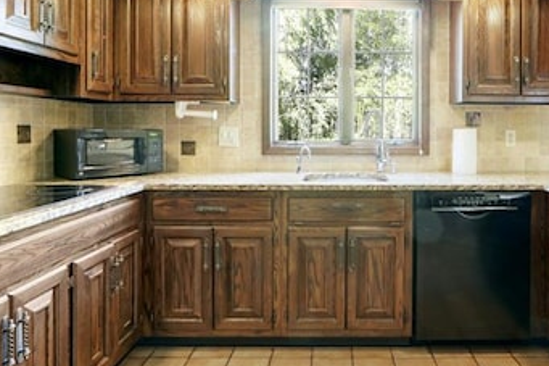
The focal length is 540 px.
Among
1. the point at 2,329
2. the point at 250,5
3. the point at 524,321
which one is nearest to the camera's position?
the point at 2,329

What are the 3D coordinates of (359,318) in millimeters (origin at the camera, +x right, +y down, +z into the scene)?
(446, 693, 2776)

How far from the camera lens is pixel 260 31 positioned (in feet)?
11.1

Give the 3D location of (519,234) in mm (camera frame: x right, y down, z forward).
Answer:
(1253, 264, 2645)

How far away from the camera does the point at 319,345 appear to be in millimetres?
2876

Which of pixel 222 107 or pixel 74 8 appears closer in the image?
pixel 74 8

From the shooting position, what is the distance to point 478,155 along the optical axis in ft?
10.9

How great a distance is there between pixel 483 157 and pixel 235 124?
1593 millimetres

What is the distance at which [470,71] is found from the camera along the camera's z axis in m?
2.96

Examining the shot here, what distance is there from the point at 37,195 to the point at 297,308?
1326 millimetres

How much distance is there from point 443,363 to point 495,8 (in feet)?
6.41

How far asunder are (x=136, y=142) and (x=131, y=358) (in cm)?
113

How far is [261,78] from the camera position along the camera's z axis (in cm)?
341

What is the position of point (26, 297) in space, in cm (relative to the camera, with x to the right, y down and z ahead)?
(-78, 36, 183)

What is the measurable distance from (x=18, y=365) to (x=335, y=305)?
58.2 inches

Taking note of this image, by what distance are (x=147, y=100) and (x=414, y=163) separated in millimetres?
1664

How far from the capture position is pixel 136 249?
275 cm

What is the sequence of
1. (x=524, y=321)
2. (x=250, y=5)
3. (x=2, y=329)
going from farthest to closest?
(x=250, y=5), (x=524, y=321), (x=2, y=329)

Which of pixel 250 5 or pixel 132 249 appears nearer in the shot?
pixel 132 249

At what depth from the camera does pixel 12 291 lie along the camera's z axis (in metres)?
1.76

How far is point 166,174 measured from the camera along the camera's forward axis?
3250 millimetres

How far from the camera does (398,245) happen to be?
8.95 feet
